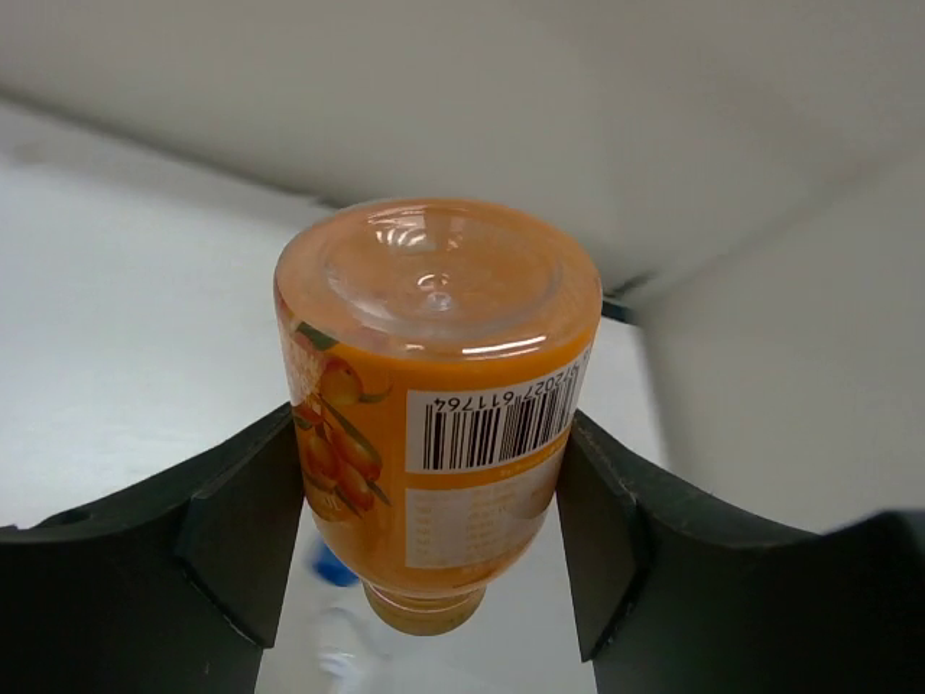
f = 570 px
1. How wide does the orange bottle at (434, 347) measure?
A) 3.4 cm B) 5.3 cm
B) 5.3 cm
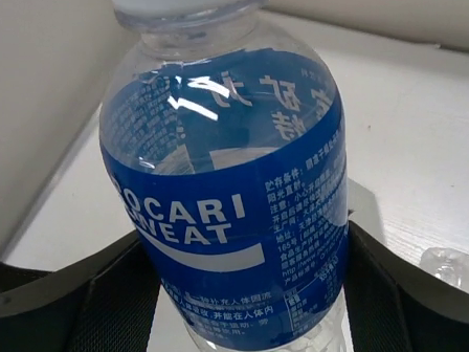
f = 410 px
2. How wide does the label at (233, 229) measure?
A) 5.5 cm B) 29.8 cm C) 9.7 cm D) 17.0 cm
A) 5.5 cm
